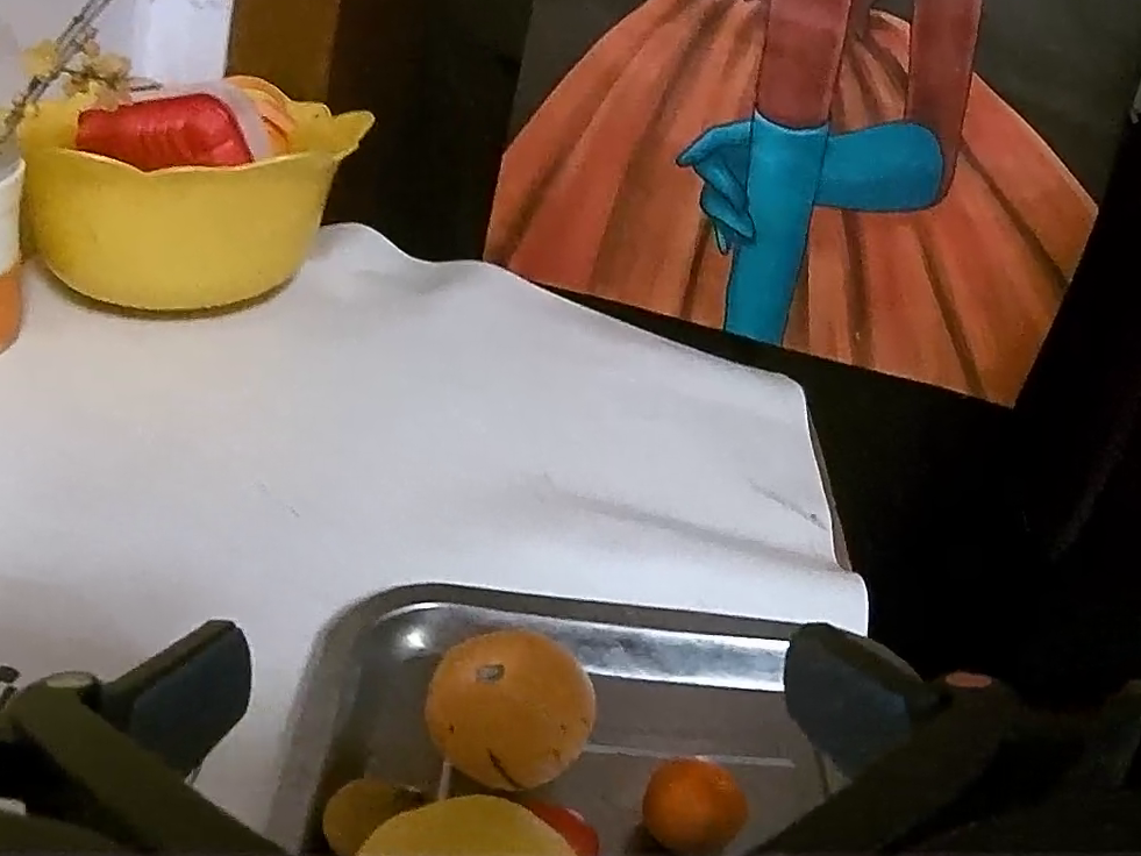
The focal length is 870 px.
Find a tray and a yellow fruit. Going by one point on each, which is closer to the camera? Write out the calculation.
Tray: at (680, 683), depth ≈ 27.9 cm
Yellow fruit: at (506, 699), depth ≈ 22.0 cm
Compare the depths: 22.0 < 27.9
Answer: yellow fruit
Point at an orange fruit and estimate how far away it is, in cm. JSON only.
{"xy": [693, 814], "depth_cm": 21.1}
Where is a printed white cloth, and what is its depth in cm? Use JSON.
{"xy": [92, 494], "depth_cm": 30.8}
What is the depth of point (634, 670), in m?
0.28
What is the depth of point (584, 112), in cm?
74.0
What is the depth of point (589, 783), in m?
0.24
